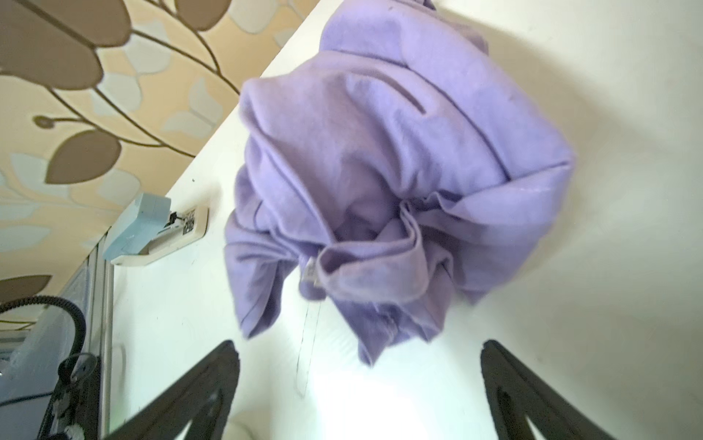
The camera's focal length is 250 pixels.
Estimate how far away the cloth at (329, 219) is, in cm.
11.0
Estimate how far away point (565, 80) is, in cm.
14.2
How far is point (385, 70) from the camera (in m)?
0.126
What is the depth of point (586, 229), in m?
0.120
